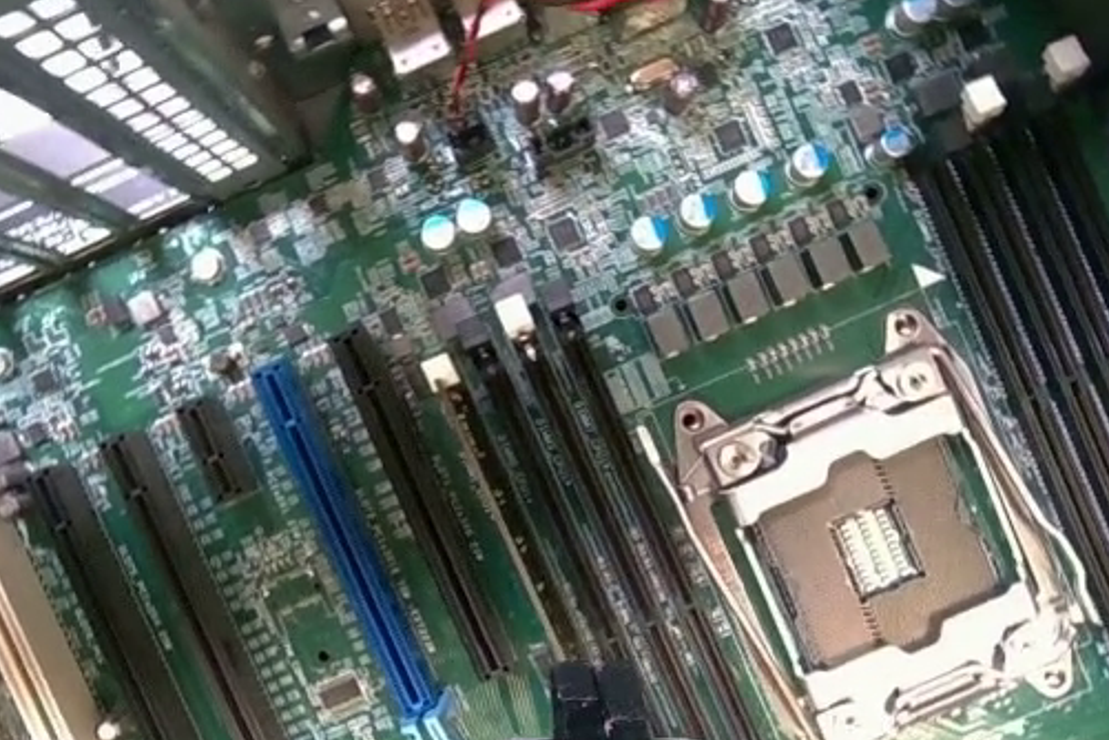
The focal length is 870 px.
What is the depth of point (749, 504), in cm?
20.4
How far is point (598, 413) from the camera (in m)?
0.206
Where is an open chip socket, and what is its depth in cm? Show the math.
Location: (882, 552)
Endpoints: (809, 395), (962, 702)
Span in the image = √((962 − 809)² + (702 − 395)²) = 343 px
Real span ≈ 8.3 cm
Distance from the camera = focal length × real span ÷ span in the image = 870 × 8.3 ÷ 343 = 21.1 cm
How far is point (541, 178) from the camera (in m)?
0.211
